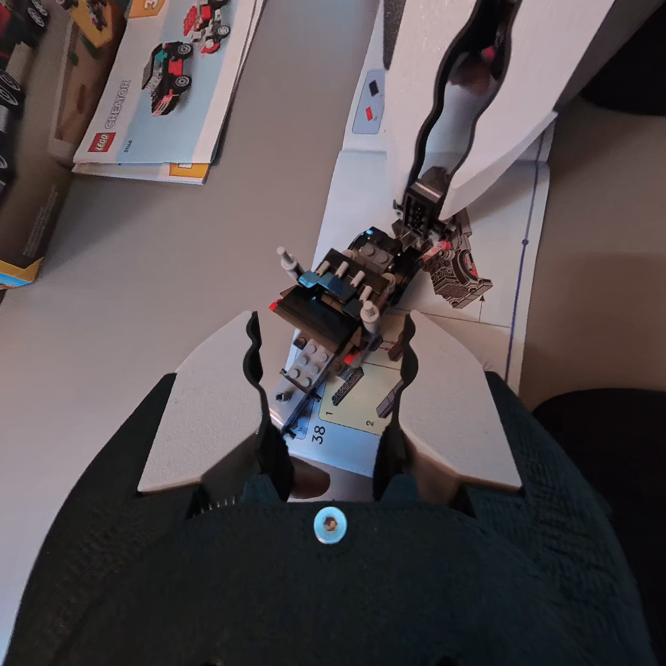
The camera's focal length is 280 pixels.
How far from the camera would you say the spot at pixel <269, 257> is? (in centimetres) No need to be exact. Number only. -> 19
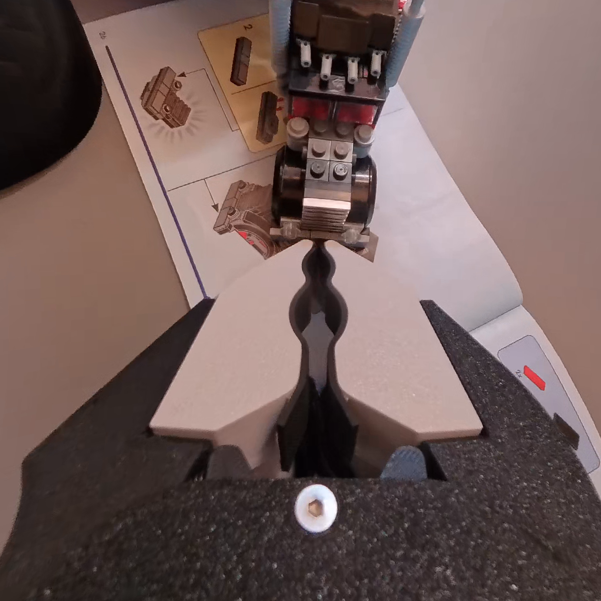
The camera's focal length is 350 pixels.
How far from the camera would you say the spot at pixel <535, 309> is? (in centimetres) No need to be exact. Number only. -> 15
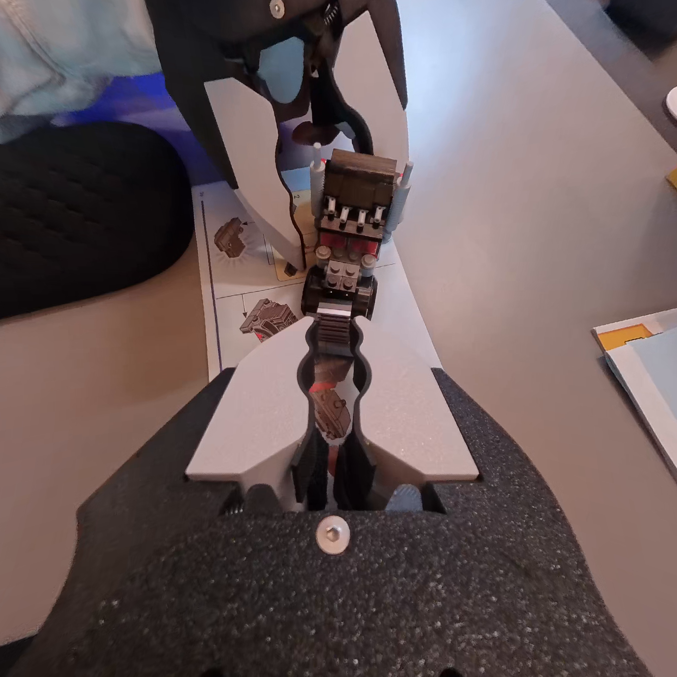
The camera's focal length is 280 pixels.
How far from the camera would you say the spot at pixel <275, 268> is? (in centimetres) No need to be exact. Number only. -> 18
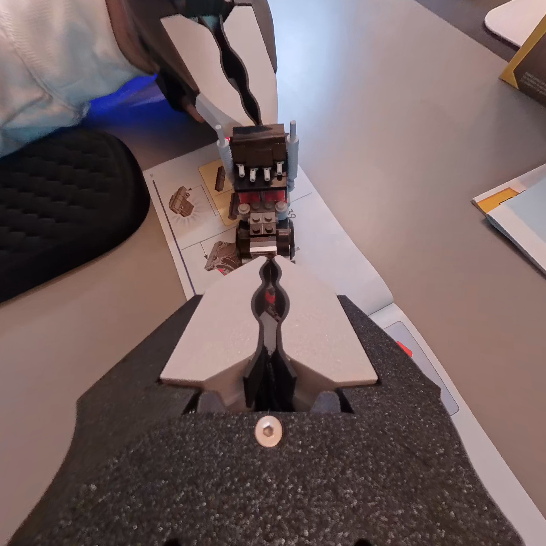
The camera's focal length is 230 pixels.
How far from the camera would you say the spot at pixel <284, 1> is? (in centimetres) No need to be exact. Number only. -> 29
